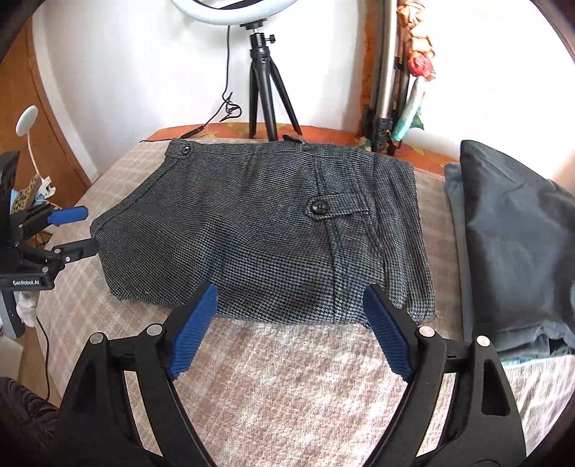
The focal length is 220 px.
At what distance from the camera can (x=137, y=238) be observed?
0.766 feet

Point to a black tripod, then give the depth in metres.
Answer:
(264, 90), 0.295 metres

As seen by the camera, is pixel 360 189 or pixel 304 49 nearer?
pixel 360 189

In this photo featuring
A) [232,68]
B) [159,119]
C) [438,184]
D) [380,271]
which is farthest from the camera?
[159,119]

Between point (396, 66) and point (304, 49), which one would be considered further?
point (304, 49)

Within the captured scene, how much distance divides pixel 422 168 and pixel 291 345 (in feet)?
1.073

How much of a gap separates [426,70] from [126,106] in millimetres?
907

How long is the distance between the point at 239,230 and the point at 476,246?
0.757 feet

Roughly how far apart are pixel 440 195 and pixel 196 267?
1.072 feet

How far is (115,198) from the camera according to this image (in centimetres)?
34.9

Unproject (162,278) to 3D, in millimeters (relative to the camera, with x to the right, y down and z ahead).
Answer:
(-130, 53, 199)

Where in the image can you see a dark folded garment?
[514, 244]

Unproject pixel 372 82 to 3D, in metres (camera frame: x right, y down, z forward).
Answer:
(0.133, -0.230, 0.279)

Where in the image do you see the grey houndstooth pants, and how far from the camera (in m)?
[266, 230], 0.213 m

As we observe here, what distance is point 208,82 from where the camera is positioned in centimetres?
41.5

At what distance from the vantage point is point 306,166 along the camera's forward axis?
0.881ft

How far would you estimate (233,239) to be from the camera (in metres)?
0.201

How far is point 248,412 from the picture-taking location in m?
0.132

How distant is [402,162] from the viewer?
8.95 inches

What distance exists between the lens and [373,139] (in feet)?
0.968
